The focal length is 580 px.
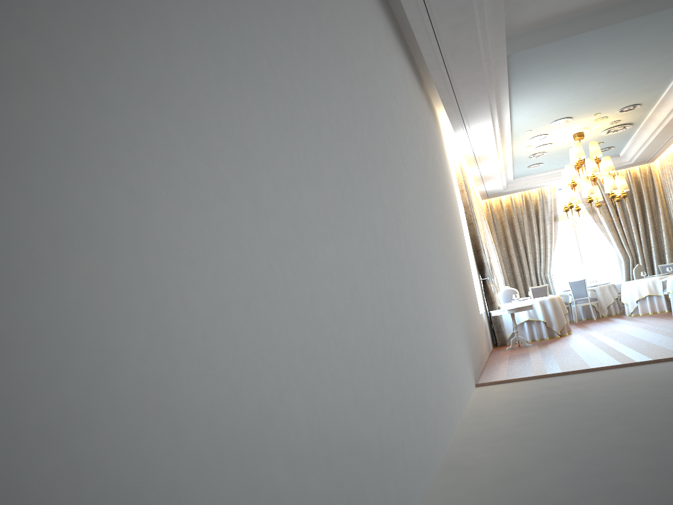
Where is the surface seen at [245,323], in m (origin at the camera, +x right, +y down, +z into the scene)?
(-0.26, 0.20, 1.65)

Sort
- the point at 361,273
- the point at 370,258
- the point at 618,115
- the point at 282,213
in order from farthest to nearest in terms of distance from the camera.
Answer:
the point at 618,115 > the point at 370,258 > the point at 361,273 > the point at 282,213

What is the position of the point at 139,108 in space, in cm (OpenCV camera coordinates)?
(-46, -34, 136)

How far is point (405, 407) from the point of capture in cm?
334

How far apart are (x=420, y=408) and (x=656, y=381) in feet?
10.4

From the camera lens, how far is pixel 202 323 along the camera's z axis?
1428 mm

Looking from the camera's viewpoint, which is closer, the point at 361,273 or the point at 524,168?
the point at 361,273

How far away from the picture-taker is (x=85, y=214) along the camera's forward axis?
1109mm

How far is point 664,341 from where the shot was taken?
8.19m

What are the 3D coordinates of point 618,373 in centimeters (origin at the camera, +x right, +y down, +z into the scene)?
(312, 133, 645)

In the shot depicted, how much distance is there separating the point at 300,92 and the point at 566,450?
286 cm

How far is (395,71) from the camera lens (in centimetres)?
605

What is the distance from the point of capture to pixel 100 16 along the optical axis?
1285mm

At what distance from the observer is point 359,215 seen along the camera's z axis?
3231 mm

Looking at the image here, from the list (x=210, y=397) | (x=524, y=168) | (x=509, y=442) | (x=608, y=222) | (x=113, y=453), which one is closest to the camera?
(x=113, y=453)

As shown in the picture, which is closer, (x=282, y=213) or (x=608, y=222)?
(x=282, y=213)

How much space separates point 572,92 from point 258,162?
974cm

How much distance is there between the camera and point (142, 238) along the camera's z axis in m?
1.27

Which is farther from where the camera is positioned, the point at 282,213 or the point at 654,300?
the point at 654,300

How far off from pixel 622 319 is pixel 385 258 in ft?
39.4

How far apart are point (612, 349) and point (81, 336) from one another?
8608 millimetres

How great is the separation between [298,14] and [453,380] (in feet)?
12.3

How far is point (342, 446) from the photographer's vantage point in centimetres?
220
